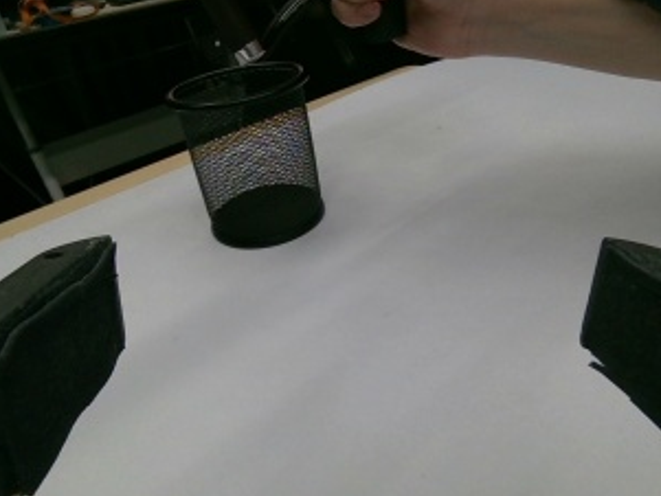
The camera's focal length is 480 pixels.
closest to cam between point column 323, row 132 and the white table near column 466, row 262?
=> the white table near column 466, row 262
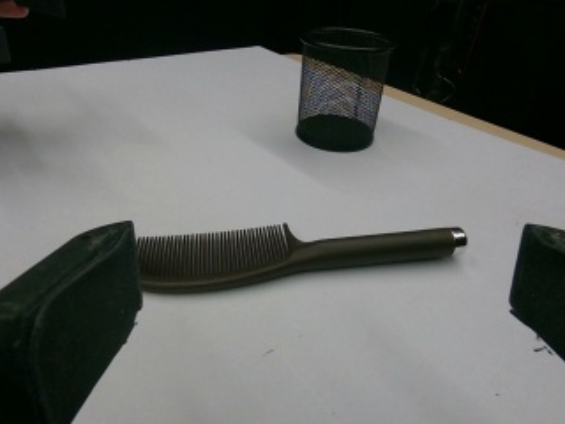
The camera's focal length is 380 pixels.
closest to cam between point column 279, row 64 and the comb near column 290, row 253?
=> the comb near column 290, row 253
